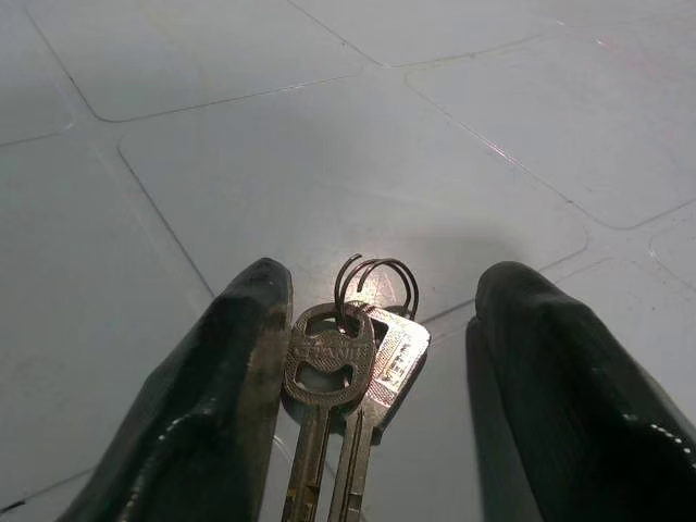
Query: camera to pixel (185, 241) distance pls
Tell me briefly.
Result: Pixel (185, 241) sits 4.3 in from the camera.
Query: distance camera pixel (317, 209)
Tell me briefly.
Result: Relative to the camera, pixel (317, 209) sits at a depth of 4.8 in.
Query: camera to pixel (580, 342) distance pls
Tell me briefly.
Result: The range from the camera to pixel (580, 342) is 2.6 in.
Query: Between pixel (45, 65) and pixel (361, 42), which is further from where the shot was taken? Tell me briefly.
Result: Of the two, pixel (361, 42) and pixel (45, 65), the farther is pixel (361, 42).
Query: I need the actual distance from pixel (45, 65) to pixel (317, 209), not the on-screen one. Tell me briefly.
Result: The segment joining pixel (45, 65) and pixel (317, 209) has a length of 4.5 in.
